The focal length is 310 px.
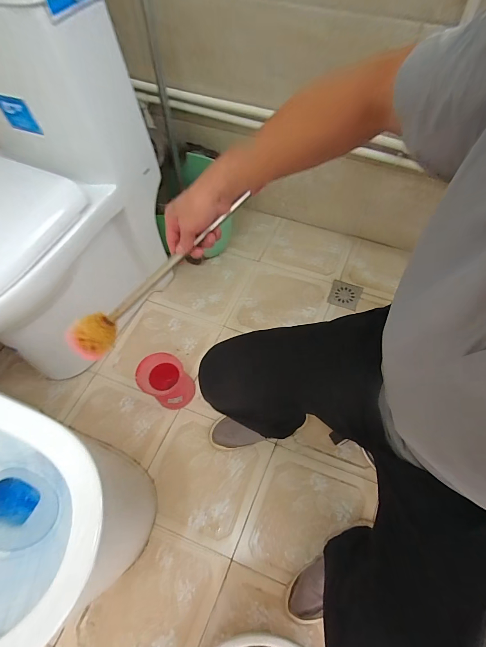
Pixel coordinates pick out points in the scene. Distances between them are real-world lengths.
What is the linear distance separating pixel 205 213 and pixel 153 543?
756 millimetres

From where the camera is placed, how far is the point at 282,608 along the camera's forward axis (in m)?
0.602

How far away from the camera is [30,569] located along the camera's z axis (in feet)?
1.685

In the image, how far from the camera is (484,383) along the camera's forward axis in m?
0.251

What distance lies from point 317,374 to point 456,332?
0.792ft

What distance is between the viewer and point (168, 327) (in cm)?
106.7

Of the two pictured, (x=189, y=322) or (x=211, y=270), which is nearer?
(x=189, y=322)

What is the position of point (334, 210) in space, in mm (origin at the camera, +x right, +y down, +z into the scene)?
(328, -369, 1112)

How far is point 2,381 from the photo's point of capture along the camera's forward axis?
97.6cm

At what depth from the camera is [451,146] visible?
1.016 ft

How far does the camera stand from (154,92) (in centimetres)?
112.2

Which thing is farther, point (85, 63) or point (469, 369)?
point (85, 63)

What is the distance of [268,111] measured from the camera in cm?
100.7

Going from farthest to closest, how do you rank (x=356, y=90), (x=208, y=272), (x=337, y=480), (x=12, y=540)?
(x=208, y=272)
(x=337, y=480)
(x=12, y=540)
(x=356, y=90)

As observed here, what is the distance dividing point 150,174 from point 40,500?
2.632 feet

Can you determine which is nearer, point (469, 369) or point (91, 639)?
point (469, 369)

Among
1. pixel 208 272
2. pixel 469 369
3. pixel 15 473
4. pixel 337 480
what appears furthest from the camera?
pixel 208 272

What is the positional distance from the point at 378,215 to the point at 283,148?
77.6cm

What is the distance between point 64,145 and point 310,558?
1097 millimetres

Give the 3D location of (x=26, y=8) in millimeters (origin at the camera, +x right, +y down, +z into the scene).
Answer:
(-324, -468, 598)

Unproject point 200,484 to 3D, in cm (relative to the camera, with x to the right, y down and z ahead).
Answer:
(-11.0, 44.3, 77.6)

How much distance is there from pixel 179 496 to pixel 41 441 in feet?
1.331

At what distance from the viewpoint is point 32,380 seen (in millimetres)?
989
